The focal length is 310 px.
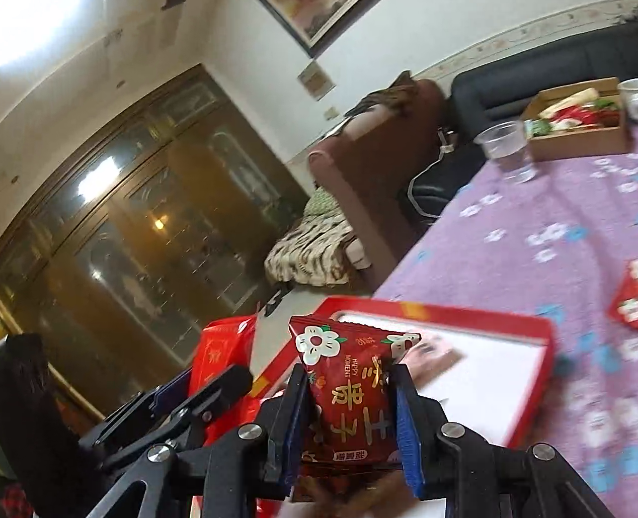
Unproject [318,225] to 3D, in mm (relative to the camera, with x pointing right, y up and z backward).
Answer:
(-4, 269, -2446)

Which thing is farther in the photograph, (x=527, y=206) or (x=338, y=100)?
(x=338, y=100)

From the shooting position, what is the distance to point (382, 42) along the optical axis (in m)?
1.64

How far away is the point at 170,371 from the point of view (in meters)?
2.66

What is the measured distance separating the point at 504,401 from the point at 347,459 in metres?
0.12

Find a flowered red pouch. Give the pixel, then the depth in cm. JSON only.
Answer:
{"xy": [353, 400], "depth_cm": 9.6}

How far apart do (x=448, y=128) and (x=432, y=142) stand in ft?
0.40

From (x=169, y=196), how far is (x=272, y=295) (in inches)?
58.17

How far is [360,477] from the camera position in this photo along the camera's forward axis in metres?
0.14

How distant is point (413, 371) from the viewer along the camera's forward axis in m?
0.20

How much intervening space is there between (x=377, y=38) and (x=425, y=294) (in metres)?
2.02

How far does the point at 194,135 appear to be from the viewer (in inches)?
114.02

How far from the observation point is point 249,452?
6.7cm

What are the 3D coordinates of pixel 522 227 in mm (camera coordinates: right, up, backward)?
(216, 40, -280)

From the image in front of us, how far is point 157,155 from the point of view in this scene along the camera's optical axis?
8.894ft

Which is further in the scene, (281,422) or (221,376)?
(221,376)

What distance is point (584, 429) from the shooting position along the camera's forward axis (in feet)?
0.34
